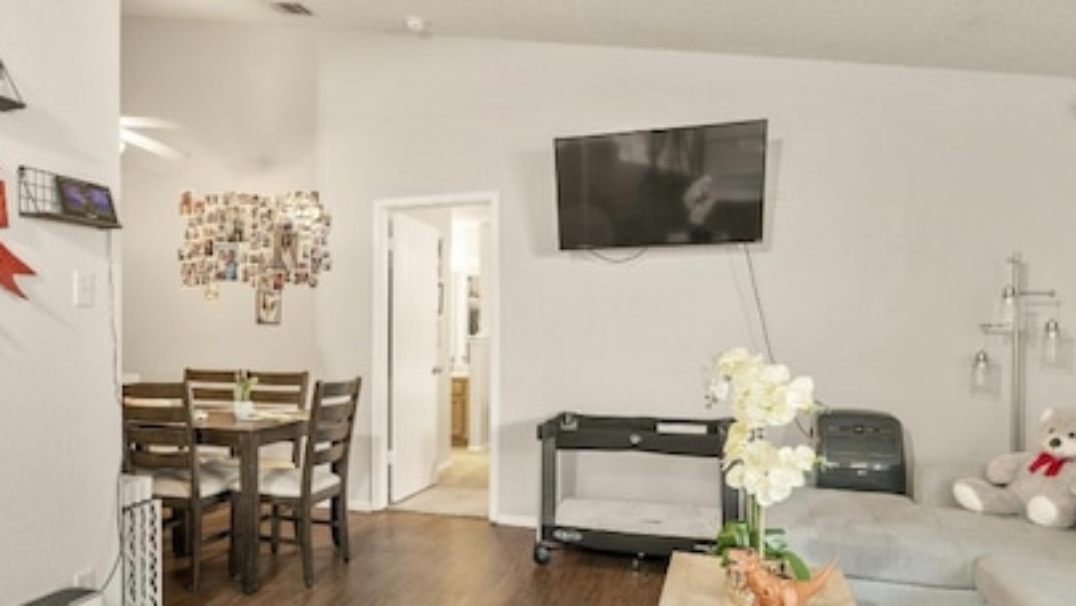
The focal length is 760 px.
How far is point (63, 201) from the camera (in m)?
2.268
